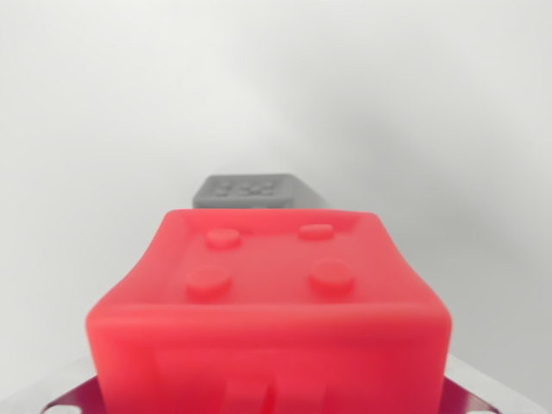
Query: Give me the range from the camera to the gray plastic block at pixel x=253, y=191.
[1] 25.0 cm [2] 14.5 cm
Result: 1
